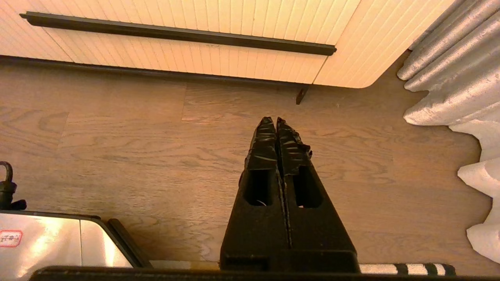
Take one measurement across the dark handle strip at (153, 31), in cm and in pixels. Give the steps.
True size: about 60.4 cm
Edge pixels: (22, 17), (334, 52)
Size in the image = sqrt((334 - 22)^2 + (52 - 17)^2) = 314 px
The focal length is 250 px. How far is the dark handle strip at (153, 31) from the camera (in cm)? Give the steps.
Depth = focal length * true size / size in the image = 250 * 60.4 / 314 = 48.1 cm
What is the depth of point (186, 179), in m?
0.672
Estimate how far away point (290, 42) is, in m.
0.501
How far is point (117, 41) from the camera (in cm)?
53.6
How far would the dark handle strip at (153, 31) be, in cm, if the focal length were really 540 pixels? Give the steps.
Depth = focal length * true size / size in the image = 540 * 60.4 / 314 = 103.9 cm
